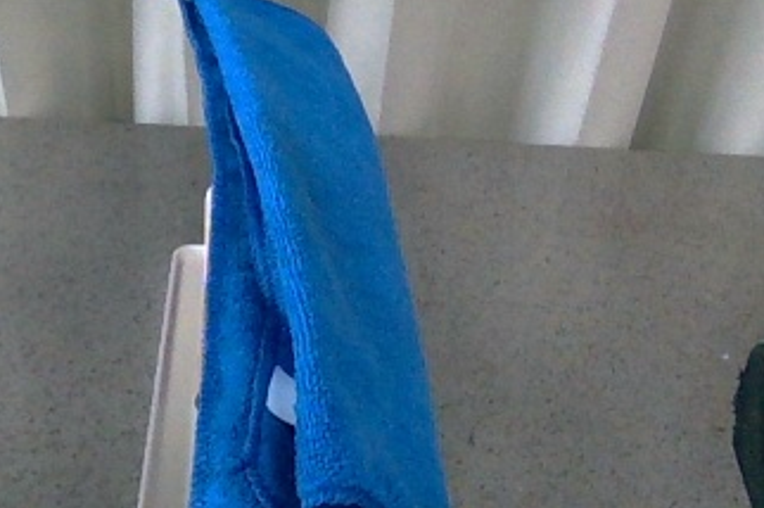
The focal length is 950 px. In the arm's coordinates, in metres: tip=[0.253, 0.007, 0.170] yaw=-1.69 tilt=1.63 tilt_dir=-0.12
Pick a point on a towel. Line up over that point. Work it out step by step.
Towel: pixel (316, 499)
Going straight down, the gripper lands: below the picture
Gap right in the picture: about 0.012 m
Gap up in the picture: about 0.104 m
Picture right, in the arm's axes = (cos(yaw), sin(yaw)) = (cos(-1.69), sin(-1.69)) = (-0.119, -0.993)
Picture up, in the arm's axes = (-sin(yaw), cos(yaw)) = (0.993, -0.119)
Move = gap right * picture right + gap up * picture up = 0.012 * (-0.119, -0.993) + 0.104 * (0.993, -0.119) = (0.102, -0.024) m
Goal = tip + move = (0.253, 0.007) + (0.102, -0.024) = (0.355, -0.017) m
Length of the move = sqrt(0.102^2 + (-0.024)^2) = 0.105 m
Lined up before moving (within 0.02 m)? 0.105 >= 0.02, so no
